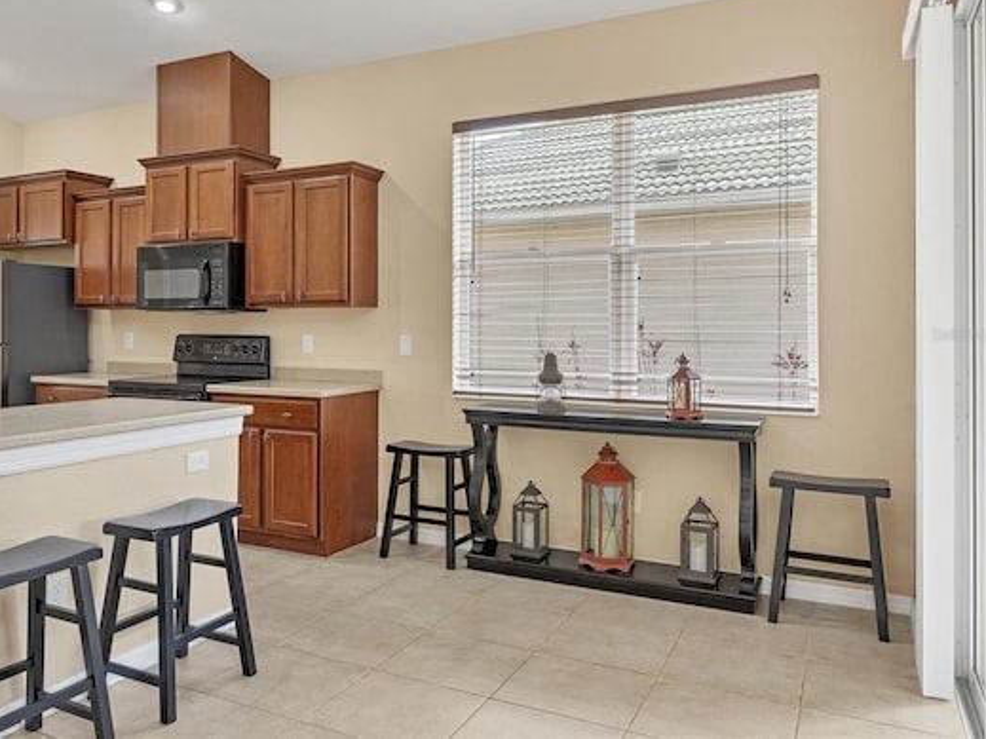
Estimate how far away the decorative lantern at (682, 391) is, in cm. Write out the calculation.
Edges: (683, 353), (683, 420)
True span ≈ 31.1 cm
Span in pixels = 420 - 353 = 67 px
Focal length ≈ 810 px
Depth = focal length · true span / span in pixels = 810 · 31.1 / 67 = 376.0 cm
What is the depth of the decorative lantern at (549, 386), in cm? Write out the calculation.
Edges: (550, 351), (551, 413)
True span ≈ 32.6 cm
Span in pixels = √((551 - 550)² + (413 - 351)²) = 62 px
Depth = focal length · true span / span in pixels = 810 · 32.6 / 62 = 425.9 cm
